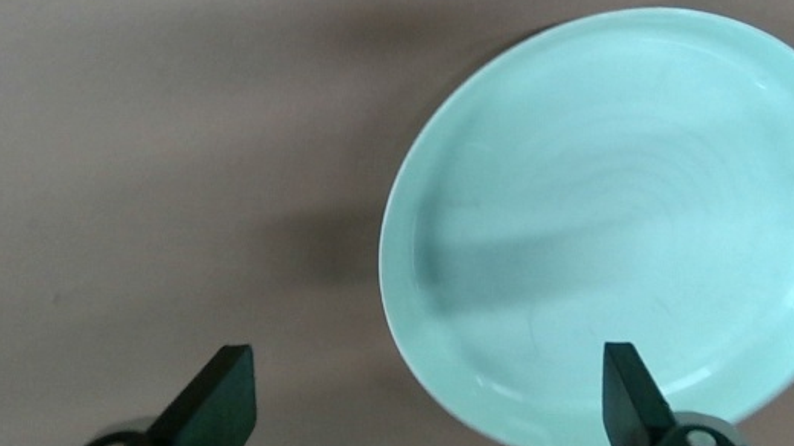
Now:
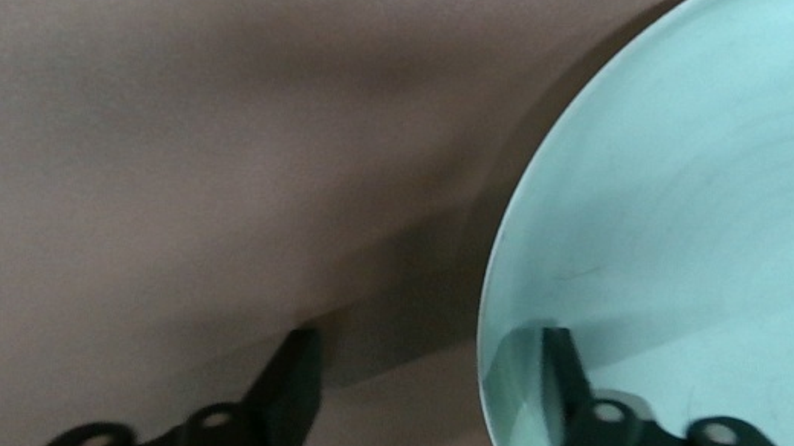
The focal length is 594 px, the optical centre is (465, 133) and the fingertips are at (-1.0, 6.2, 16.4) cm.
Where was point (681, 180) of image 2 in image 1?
[544, 150]
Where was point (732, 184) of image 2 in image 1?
[579, 158]
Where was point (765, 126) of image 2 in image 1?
[607, 122]
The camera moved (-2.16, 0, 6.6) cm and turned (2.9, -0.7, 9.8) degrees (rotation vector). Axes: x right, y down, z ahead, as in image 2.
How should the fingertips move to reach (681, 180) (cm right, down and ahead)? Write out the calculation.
In image 1: (544, 150)
Lens distortion: small
Without the rotation = (544, 150) rotated by (-2.9, 0.7, -9.8) degrees = (556, 166)
Parallax in x = 556 - 681 = -125 px
Pixels from centre = 556 - 465 = 91 px
Depth = (focal length * move right - pixels from centre * move ahead) / parallax = (594 * (-2.16) - 91 * 6.6) / (-125) = (-1283.04 - 600.6) / (-125) = -1883.64 / (-125) = 15.1 cm
Right of the camera = (x - centre x) * depth / focal length = (681 - 465) * 15.1 / 594 = 5.5 cm
Down from the camera = (y - centre y) * depth / focal length = (180 - 133) * 15.1 / 594 = 1.2 cm
Offset = (right, down, depth) - fingertips = (5.5, 1.2, 15.1) - (-1.0, 6.2, 16.4) = (6.5, -5.0, -1.3) cm
Between the fingers? no
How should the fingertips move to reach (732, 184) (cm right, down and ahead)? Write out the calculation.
In image 1: (579, 158)
Lens distortion: small
Without the rotation = (579, 158) rotated by (-2.9, 0.7, -9.8) degrees = (592, 168)
Parallax in x = 592 - 732 = -140 px
Pixels from centre = 592 - 465 = 127 px
Depth = (focal length * move right - pixels from centre * move ahead) / parallax = (594 * (-2.16) - 127 * 6.6) / (-140) = (-1283.04 - 838.2) / (-140) = -2121.24 / (-140) = 15.2 cm
Right of the camera = (x - centre x) * depth / focal length = (732 - 465) * 15.2 / 594 = 6.8 cm
Down from the camera = (y - centre y) * depth / focal length = (184 - 133) * 15.2 / 594 = 1.3 cm
Offset = (right, down, depth) - fingertips = (6.8, 1.3, 15.2) - (-1.0, 6.2, 16.4) = (7.8, -4.9, -1.2) cm
Between the fingers? no
